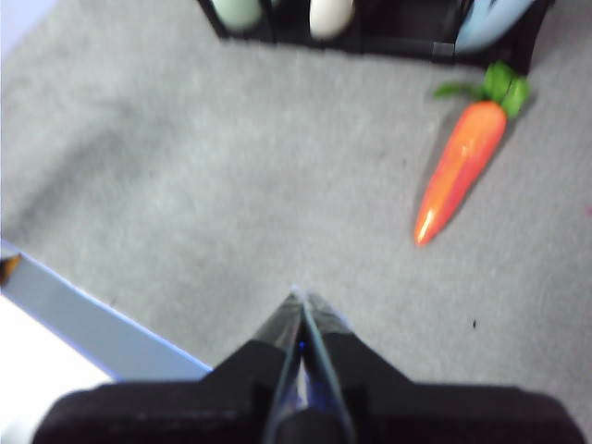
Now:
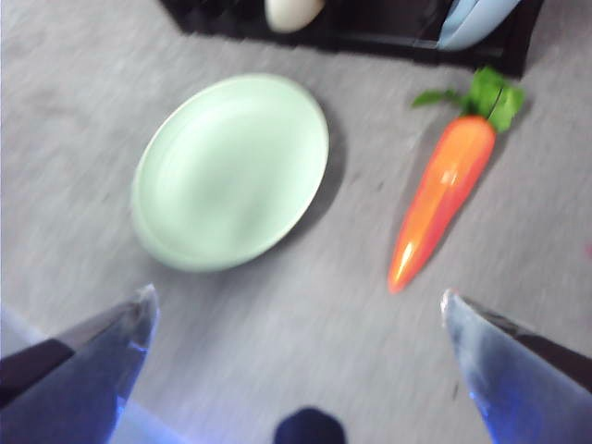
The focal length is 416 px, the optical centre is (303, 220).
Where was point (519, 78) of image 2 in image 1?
[525, 75]
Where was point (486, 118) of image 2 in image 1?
[498, 104]
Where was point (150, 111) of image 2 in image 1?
[191, 103]
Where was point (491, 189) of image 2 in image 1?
[502, 164]
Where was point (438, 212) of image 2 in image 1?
[459, 178]
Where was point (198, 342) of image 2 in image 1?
[239, 296]
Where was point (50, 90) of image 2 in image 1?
[94, 85]
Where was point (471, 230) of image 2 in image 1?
[485, 197]
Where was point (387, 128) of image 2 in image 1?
[409, 115]
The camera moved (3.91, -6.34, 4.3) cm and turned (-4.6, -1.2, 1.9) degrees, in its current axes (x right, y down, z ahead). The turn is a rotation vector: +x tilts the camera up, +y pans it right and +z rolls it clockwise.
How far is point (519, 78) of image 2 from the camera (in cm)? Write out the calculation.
In image 1: (525, 75)
Lens distortion: small
With the camera's turn undone = (525, 75) rotated by (4.6, 1.2, -1.9) degrees = (538, 27)
Disparity in y = 27 - 78 = -51 px
Pixels from centre = 27 - 220 = -193 px
Depth = (focal length * move down - pixels from centre * move ahead) / disparity = (416 * (-6.34) - (-193) * 4.3) / (-51) = (-2637.44 - (-829.9)) / (-51) = -1807.54 / (-51) = 35.4 cm
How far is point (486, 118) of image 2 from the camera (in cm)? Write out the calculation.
In image 1: (498, 104)
Lens distortion: small
With the camera's turn undone = (498, 104) rotated by (4.6, 1.2, -1.9) degrees = (510, 59)
Disparity in y = 59 - 118 = -59 px
Pixels from centre = 59 - 220 = -161 px
Depth = (focal length * move down - pixels from centre * move ahead) / disparity = (416 * (-6.34) - (-161) * 4.3) / (-59) = (-2637.44 - (-692.3)) / (-59) = -1945.14 / (-59) = 33.0 cm
